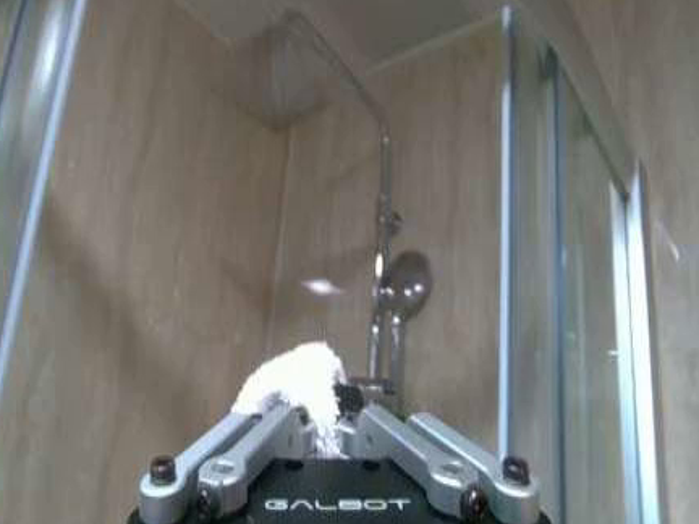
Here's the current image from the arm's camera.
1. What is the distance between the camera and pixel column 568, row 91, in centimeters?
Approximately 69.2 centimeters.
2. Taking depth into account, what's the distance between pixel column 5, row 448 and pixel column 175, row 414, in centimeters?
35.1 centimeters or so.
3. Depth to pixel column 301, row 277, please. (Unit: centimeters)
It's roughly 135.1 centimeters from the lens.
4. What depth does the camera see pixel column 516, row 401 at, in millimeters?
Depth: 571 millimeters.
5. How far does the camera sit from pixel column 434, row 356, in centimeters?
Depth: 110.8 centimeters.
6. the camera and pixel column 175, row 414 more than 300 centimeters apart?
no
